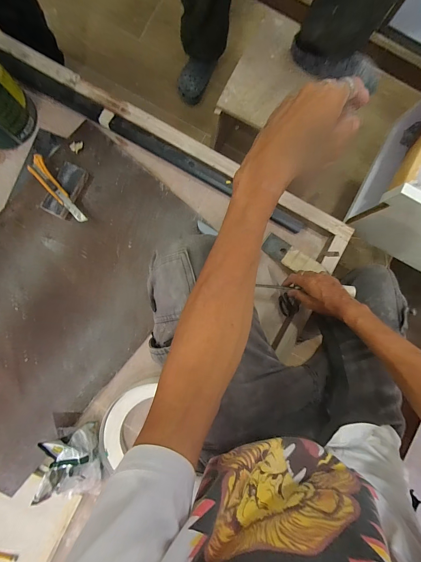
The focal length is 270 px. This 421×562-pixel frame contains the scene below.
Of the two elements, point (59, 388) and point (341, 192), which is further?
point (341, 192)

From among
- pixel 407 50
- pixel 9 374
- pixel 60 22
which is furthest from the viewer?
pixel 60 22

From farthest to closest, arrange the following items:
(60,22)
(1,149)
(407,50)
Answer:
(60,22) > (407,50) > (1,149)

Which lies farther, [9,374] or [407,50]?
[407,50]

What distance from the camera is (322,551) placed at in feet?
0.69

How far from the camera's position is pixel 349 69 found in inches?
27.55

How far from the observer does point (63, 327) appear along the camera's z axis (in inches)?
25.10

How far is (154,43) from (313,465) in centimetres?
151.5

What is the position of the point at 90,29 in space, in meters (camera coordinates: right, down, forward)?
(-0.511, -1.069, 1.138)

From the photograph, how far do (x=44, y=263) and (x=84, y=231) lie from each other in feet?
0.40

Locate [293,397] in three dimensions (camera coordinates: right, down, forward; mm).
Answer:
(125, 176, 405)

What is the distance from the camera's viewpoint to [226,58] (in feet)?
3.52

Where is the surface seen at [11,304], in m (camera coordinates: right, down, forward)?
(-0.467, 0.056, 0.630)

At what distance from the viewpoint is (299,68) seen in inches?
30.28

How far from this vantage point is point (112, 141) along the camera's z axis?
68.4cm

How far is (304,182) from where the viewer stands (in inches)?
40.78

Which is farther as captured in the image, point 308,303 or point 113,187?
point 113,187

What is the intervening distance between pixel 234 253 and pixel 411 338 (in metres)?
0.82

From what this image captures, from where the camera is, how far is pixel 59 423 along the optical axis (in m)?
0.64

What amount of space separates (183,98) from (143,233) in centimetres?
72.5

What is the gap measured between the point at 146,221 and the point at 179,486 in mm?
569

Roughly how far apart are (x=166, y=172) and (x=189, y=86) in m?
0.60

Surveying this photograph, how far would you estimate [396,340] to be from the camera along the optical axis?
41.3 centimetres
